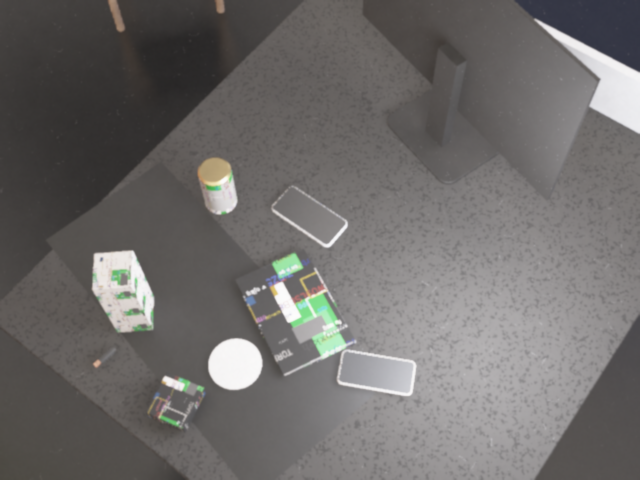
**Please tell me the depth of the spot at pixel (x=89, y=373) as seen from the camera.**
5.4 ft

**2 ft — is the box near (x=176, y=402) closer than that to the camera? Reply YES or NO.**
NO

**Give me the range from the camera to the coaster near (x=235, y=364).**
5.4 ft

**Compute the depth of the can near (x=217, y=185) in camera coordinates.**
5.6 ft

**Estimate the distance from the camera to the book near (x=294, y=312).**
5.5 ft

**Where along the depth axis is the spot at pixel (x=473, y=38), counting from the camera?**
5.1 ft

